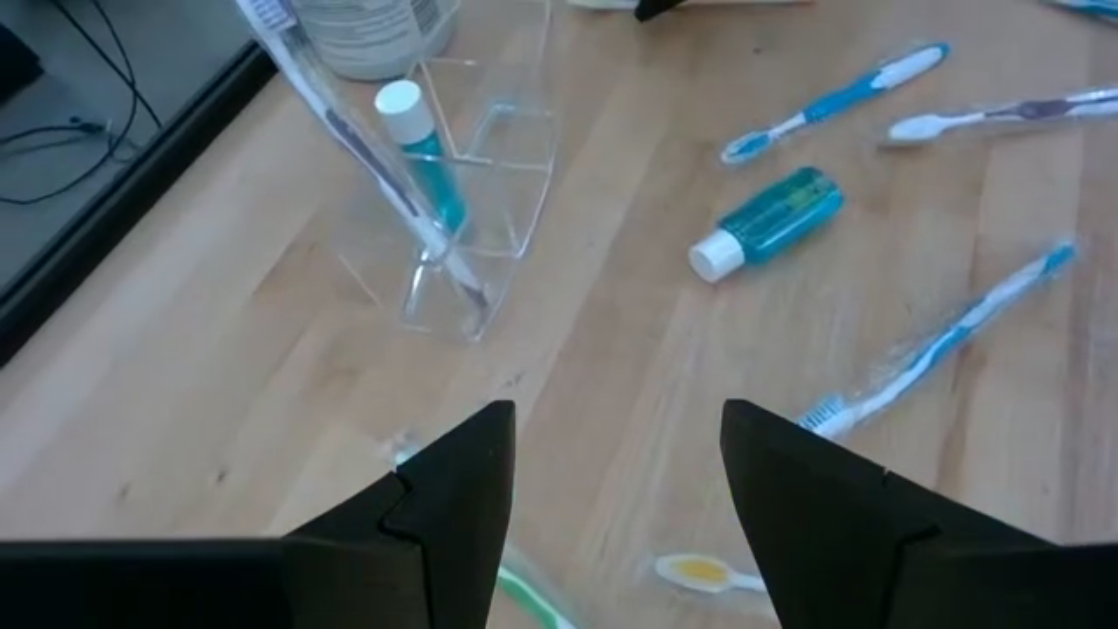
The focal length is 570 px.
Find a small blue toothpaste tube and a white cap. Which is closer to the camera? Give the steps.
Small blue toothpaste tube: at (793, 208), depth ~ 30.7 cm
White cap: at (402, 107), depth ~ 26.0 cm
Compare the depths: 26.0 < 30.7
Closer to the camera: white cap
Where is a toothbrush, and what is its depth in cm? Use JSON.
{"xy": [921, 60], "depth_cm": 36.5}
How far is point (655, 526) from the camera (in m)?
0.256
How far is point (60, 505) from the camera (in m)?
0.286
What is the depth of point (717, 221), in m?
0.329
